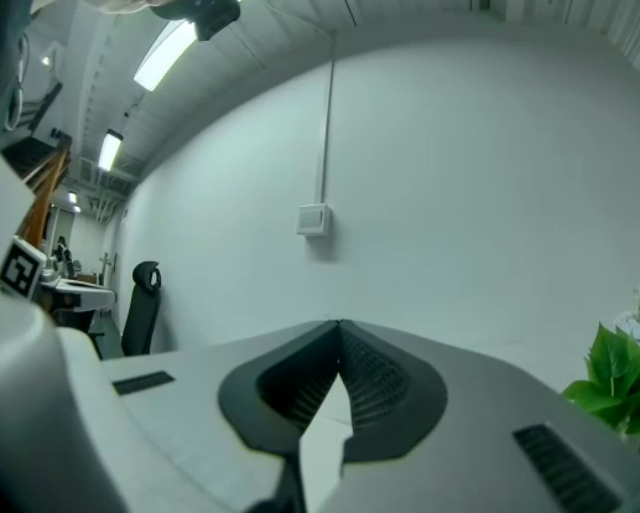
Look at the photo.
- Using depth, how far is the spot at pixel (x=238, y=71) from the spot at pixel (x=445, y=267)? Use inches. No need to be exact. Leave out the unit.
= 72
- quick check: the spot at pixel (x=238, y=71) or the spot at pixel (x=279, y=314) closer to cam?
= spot at pixel (x=279, y=314)
- does the spot at pixel (x=445, y=267) sit closer to the lens than the spot at pixel (x=232, y=217) does
Return a boolean.
= true
- Quick one: depth of the spot at pixel (x=316, y=76)? Use inches. No need to be exact. Leave out the unit.
= 26
- How far does the camera sit from the spot at pixel (x=254, y=317)? Use inches. No need to be exact. Leave out the unit.
= 25
- What's the range from the camera to the spot at pixel (x=180, y=191)? Use inches. No need to be exact. Leave out the unit.
= 46
- I'm wondering how far the spot at pixel (x=316, y=76) is from the spot at pixel (x=232, y=217). Use inches. No need to be exact. Leave out the unit.
= 31
